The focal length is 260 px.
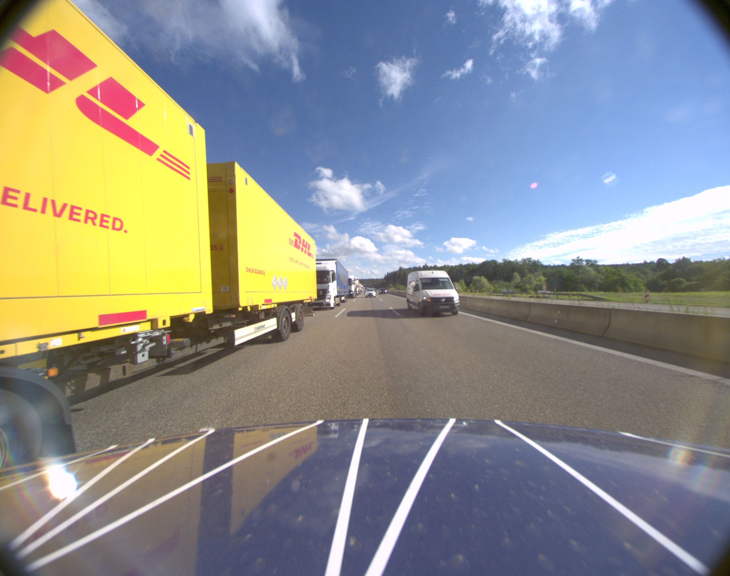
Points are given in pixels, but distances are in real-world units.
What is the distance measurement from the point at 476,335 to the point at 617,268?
325 feet

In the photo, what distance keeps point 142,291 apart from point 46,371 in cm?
103

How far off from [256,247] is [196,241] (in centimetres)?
216

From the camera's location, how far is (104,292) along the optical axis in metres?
2.43

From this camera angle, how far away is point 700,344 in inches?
204

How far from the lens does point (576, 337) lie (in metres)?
7.93

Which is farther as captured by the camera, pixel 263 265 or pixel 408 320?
pixel 408 320

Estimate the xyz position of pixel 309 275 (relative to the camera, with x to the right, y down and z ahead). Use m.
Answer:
(-2.49, -0.69, 11.23)

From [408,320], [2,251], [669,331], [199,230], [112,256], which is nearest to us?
[2,251]

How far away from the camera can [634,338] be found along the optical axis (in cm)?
641

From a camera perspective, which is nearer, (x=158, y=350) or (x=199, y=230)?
(x=158, y=350)

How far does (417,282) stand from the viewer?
15960mm

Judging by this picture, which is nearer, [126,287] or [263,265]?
[126,287]

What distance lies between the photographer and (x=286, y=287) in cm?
789

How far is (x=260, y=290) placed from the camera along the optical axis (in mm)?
6057

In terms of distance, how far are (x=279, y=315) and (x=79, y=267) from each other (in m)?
5.37

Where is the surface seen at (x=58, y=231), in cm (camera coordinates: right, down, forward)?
(-250, -48, 208)

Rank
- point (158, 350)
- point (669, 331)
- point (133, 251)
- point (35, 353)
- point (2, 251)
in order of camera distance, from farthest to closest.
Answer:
point (669, 331) > point (158, 350) > point (133, 251) > point (35, 353) > point (2, 251)

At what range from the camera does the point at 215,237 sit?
4.87m

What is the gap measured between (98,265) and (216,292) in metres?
2.54

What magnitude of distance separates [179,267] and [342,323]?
9.23m

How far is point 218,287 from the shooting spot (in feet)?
16.0

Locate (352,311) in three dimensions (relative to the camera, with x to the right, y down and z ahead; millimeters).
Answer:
(-994, 1497, 18384)
